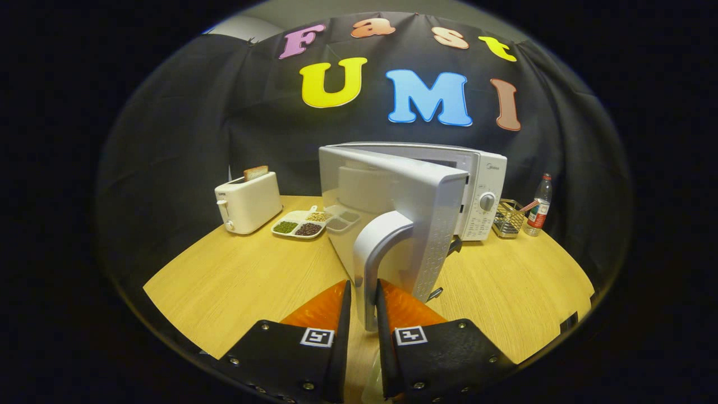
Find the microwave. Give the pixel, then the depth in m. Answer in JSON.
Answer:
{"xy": [477, 191], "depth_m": 0.331}

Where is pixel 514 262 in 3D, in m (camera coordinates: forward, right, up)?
(0.289, 0.333, -0.136)

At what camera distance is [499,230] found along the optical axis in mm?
410

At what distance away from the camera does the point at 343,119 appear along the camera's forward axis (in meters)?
0.679

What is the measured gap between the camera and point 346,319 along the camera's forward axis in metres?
0.084

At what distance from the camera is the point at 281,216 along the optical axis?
601 millimetres

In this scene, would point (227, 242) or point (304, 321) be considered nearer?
point (304, 321)

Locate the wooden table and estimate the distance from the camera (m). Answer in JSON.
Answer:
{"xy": [236, 286], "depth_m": 0.266}

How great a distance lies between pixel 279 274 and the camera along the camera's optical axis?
320 mm

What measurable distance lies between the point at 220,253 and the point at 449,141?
892 mm

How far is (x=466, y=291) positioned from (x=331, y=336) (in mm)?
279

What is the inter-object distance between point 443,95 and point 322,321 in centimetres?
83.3

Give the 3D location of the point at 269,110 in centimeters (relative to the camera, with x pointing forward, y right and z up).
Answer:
(66.5, -45.1, 54.0)

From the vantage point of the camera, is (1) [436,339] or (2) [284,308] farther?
(2) [284,308]

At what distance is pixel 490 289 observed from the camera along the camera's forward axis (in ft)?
0.785

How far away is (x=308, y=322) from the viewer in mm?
78

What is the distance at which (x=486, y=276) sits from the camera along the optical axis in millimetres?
270

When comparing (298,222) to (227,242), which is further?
(298,222)

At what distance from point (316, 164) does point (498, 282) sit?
79.3 cm

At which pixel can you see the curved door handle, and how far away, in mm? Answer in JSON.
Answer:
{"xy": [376, 252], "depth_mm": 107}
